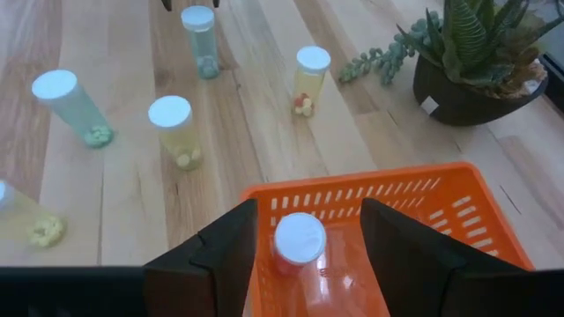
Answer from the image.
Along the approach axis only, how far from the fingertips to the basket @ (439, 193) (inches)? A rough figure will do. About 3in.
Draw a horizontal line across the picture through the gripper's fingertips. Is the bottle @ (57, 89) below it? No.
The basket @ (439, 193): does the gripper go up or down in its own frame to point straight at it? Down.
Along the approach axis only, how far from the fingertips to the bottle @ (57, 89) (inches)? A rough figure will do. About 4in.
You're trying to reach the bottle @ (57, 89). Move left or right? Left.
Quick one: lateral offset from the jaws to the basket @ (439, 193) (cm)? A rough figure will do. 10cm right.
